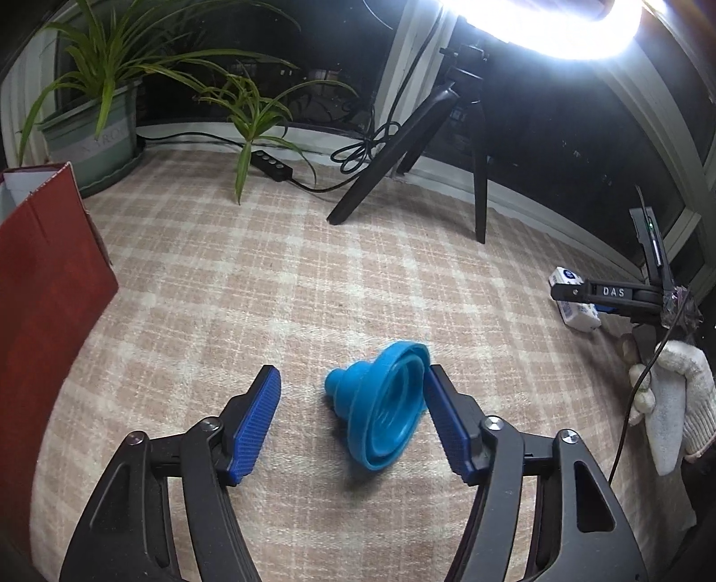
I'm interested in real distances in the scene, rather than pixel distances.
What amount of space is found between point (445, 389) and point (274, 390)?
6.9cm

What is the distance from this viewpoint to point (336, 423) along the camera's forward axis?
135mm

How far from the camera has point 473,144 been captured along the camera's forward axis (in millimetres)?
207

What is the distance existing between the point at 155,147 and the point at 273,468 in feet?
1.398

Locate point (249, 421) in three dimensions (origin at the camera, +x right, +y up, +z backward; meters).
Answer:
(-0.034, -0.040, -0.078)

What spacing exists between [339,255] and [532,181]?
39.4 cm

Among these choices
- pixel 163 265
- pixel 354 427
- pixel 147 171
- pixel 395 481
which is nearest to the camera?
pixel 354 427

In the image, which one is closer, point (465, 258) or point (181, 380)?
point (181, 380)

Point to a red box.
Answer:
(44, 287)

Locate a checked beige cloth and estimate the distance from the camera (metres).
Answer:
[278,277], 0.189 metres

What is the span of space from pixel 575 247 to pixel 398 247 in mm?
424

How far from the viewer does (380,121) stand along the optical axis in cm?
29.3

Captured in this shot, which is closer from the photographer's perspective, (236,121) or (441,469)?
(441,469)

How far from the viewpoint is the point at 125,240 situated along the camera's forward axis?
0.174 m

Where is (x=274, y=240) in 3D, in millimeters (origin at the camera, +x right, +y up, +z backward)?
(-63, 46, -211)

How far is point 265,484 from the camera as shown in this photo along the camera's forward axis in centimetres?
10.6

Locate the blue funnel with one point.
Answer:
(380, 403)

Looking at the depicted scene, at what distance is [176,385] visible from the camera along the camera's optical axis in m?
0.124

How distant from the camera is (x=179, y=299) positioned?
0.517 ft

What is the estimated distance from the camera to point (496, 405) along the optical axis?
16.1 centimetres
